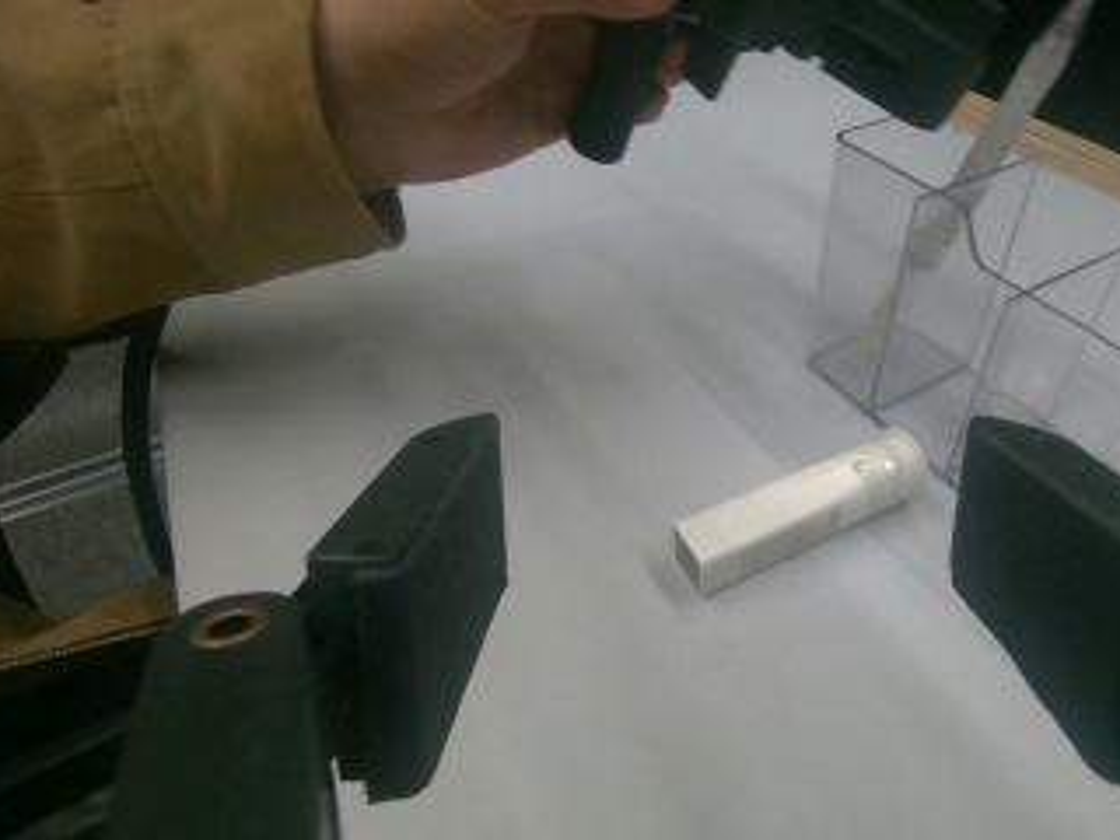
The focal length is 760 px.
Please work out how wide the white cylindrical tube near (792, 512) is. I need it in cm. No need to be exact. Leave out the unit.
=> 2
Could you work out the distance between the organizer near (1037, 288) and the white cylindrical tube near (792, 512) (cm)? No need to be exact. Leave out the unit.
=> 10
